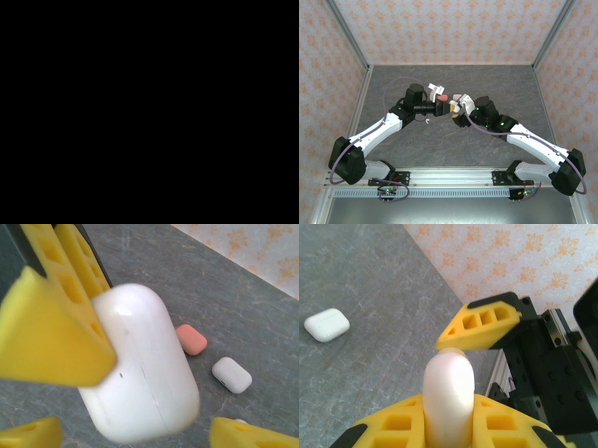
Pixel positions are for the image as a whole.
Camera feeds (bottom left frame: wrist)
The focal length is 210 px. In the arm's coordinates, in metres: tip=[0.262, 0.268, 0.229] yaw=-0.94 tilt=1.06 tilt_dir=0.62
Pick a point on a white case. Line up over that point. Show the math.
White case: at (144, 362)
Spot straight below the gripper: (136, 427)
Offset right in the image: about 0.002 m
Offset up in the image: about 0.012 m
Image right, in the arm's axes = (cos(yaw), sin(yaw)) = (cos(-0.94), sin(-0.94)) = (0.590, -0.808)
Image up, in the arm's axes = (-sin(yaw), cos(yaw)) = (0.808, 0.590)
Move = offset right * image right + offset up * image up = 0.002 * (0.590, -0.808) + 0.012 * (0.808, 0.590) = (0.011, 0.005) m
New position = tip + move = (0.262, 0.268) + (0.011, 0.005) = (0.273, 0.273) m
Length of the move = sqrt(0.011^2 + 0.005^2) = 0.012 m
Lined up to begin with (within 0.02 m)? 0.012 < 0.02, so yes
